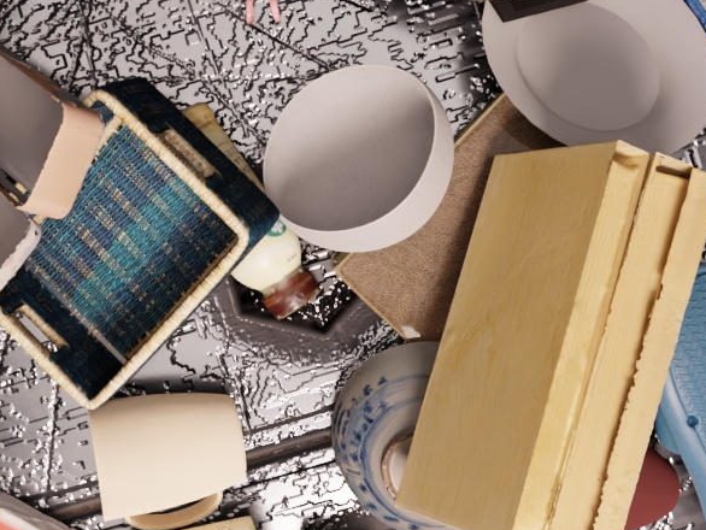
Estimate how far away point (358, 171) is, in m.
0.737
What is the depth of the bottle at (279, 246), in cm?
79.5
